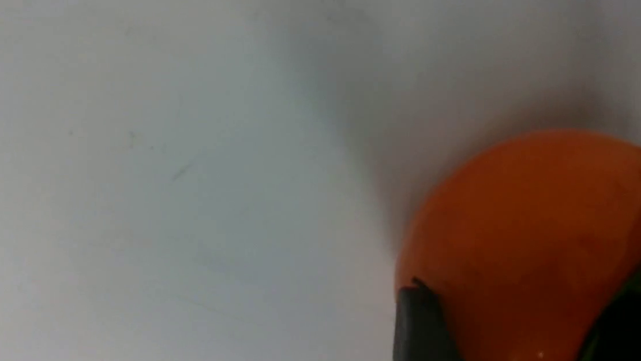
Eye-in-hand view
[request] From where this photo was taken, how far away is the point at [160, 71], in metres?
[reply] 0.12 metres.
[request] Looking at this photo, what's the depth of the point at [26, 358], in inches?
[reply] 5 inches.
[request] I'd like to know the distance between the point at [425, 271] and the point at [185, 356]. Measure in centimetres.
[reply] 7 centimetres.
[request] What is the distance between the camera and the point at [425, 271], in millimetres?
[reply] 117 millimetres.
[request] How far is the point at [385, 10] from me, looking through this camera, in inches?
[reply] 5 inches.
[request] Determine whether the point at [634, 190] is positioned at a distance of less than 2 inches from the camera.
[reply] No.
